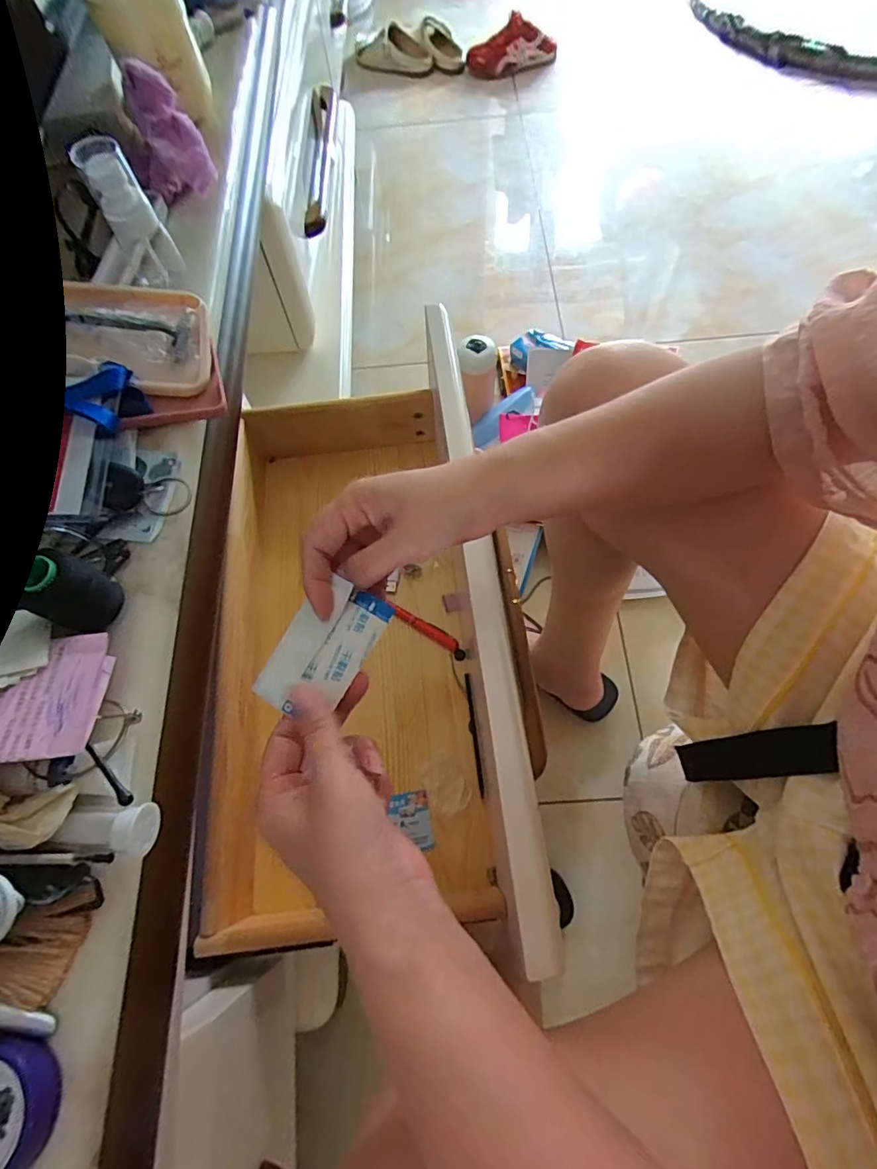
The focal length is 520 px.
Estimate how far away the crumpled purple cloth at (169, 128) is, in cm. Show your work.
Edges: (127, 58), (185, 196)
Real size ≈ 12.1 cm
Size in the image = sqrt((185 - 127)^2 + (196 - 58)^2) = 150 px
Distance = focal length * real size / size in the image = 520 * 12.1 / 150 = 41.9 cm
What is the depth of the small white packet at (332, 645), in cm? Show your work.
Edges: (353, 586), (277, 711)
Real size ≈ 8.8 cm
Size in the image = sqrt((353 - 277)^2 + (711 - 586)^2) = 146 px
Distance = focal length * real size / size in the image = 520 * 8.8 / 146 = 31.3 cm
